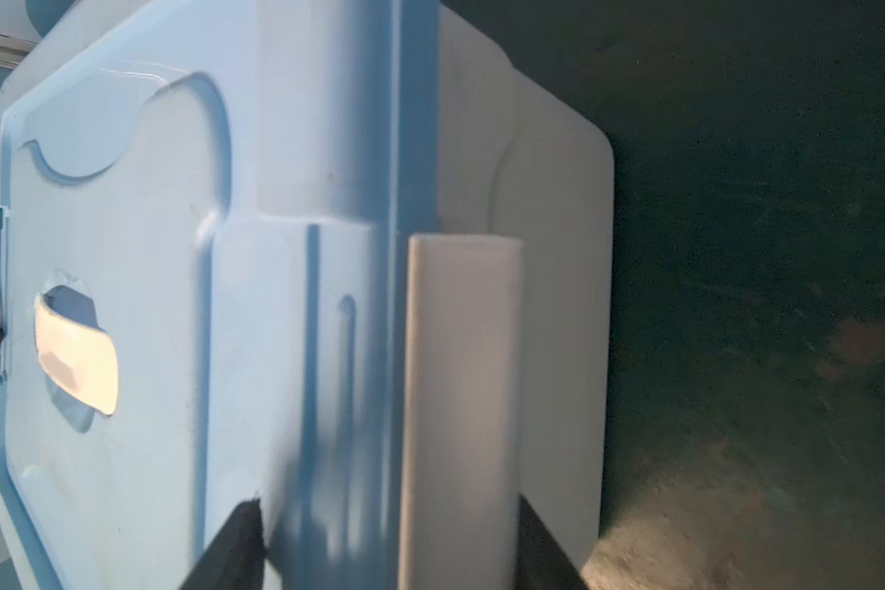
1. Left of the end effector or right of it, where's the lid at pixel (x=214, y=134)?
Left.
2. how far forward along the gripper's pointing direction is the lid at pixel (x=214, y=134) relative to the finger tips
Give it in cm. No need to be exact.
5 centimeters.
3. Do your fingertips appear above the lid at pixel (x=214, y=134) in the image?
No.
